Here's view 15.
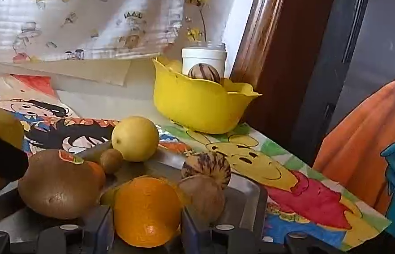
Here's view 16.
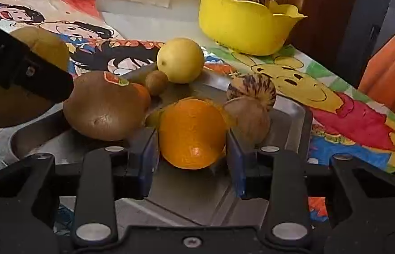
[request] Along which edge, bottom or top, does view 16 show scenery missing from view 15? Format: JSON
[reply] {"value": "bottom"}
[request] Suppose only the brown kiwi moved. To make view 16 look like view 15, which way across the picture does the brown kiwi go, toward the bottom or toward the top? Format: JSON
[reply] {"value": "toward the bottom"}
